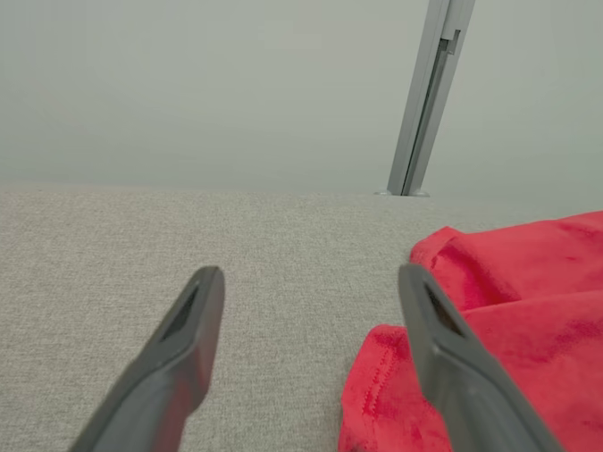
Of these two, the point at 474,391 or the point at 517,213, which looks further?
the point at 517,213

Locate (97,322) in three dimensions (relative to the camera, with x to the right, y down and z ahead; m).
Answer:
(-0.109, 0.052, 0.243)

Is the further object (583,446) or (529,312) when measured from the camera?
(529,312)

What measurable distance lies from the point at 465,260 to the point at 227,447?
17.1 cm

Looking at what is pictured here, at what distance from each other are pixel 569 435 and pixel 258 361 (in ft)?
0.477

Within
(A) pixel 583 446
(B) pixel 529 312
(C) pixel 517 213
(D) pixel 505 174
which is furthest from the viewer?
(D) pixel 505 174

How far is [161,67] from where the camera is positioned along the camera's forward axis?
2.034 ft

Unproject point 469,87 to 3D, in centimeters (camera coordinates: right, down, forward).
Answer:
(26.4, -21.7, 68.4)

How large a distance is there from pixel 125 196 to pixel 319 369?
0.245 metres

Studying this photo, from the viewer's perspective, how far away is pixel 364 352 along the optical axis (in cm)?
21.9

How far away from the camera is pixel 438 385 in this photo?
0.254 ft

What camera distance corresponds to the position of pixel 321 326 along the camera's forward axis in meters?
0.252

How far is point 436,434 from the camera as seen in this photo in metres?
0.186

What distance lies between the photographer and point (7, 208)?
0.350 metres

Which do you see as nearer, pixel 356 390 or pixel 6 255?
pixel 356 390

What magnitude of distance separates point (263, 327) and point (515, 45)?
62.5cm

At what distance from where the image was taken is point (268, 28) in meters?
0.606

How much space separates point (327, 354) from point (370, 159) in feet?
1.748

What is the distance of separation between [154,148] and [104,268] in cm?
43.2

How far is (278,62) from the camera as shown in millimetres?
632

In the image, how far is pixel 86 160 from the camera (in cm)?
68.0

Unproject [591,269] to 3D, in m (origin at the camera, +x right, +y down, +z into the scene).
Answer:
(0.203, 0.031, 0.301)

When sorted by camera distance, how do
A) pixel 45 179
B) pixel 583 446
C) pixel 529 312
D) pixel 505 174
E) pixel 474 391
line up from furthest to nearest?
1. pixel 505 174
2. pixel 45 179
3. pixel 529 312
4. pixel 583 446
5. pixel 474 391
